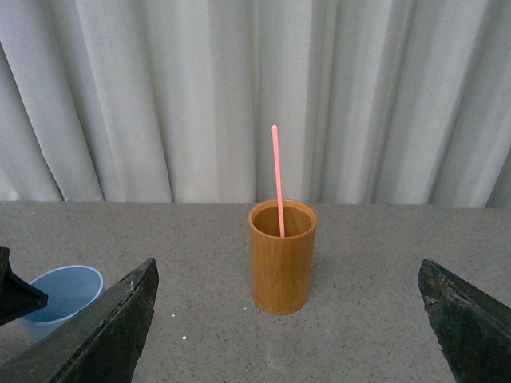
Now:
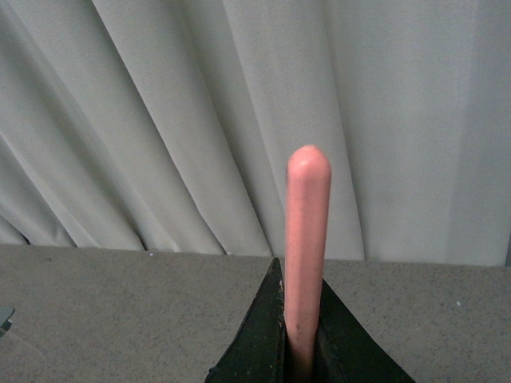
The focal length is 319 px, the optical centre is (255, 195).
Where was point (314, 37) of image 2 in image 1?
[133, 36]
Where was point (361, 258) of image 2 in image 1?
[169, 200]
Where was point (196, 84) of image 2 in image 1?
[51, 51]
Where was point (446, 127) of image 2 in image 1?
[207, 102]
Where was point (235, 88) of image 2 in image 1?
[82, 61]
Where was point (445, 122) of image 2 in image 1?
[205, 99]
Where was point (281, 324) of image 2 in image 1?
on the gripper
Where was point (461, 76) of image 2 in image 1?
[208, 73]
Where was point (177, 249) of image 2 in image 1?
[16, 197]
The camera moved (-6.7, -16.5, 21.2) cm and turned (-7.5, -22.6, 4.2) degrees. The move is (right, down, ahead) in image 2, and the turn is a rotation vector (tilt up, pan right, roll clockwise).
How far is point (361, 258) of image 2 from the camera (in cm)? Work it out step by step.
Match in image 1: (169, 200)
Lens distortion: small
Corrected for the turn = (169, 200) rotated by (7.5, 22.6, -4.2) degrees = (296, 160)
Disparity in y = 160 - 258 = -98 px
Pixels from centre = 160 - 195 = -35 px
Depth = (focal length × move down - pixels from centre × move ahead) / disparity = (319 × (-16.5) - (-35) × 21.2) / (-98) = (-5263.5 - (-742)) / (-98) = -4521.5 / (-98) = 46.1 cm
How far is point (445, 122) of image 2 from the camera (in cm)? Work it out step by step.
Match in image 1: (205, 99)
Lens distortion: small
Corrected for the turn = (205, 99) rotated by (7.5, 22.6, -4.2) degrees = (324, 49)
Disparity in x = 324 - 445 = -121 px
Pixels from centre = 324 - 255 = 69 px
Depth = (focal length × move right - pixels from centre × move ahead) / disparity = (319 × (-6.7) - 69 × 21.2) / (-121) = (-2137.3 - 1462.8) / (-121) = -3600.1 / (-121) = 29.8 cm
